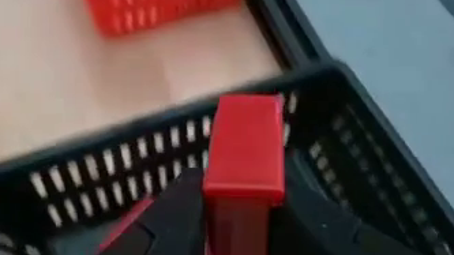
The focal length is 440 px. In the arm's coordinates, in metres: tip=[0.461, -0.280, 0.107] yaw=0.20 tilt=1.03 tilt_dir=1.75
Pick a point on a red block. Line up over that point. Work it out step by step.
Red block: pixel (244, 154)
Spot straight below the gripper: (230, 186)
Error right in the picture ≈ 0.002 m
Error up in the picture ≈ -0.002 m
Picture right, in the arm's axes = (cos(yaw), sin(yaw)) = (cos(0.20), sin(0.20)) = (0.980, 0.199)
Picture up, in the arm's axes = (-sin(yaw), cos(yaw)) = (-0.199, 0.980)
Move = error right * picture right + error up * picture up = 0.002 * (0.980, 0.199) + (-0.002) * (-0.199, 0.980) = (0.002, -0.002) m
Goal = tip + move = (0.461, -0.280) + (0.002, -0.002) = (0.463, -0.282) m
Distance to move = sqrt(0.002^2 + (-0.002)^2) = 0.003 m
Lined up before the move (within 0.02 m)? 0.003 < 0.02, so yes
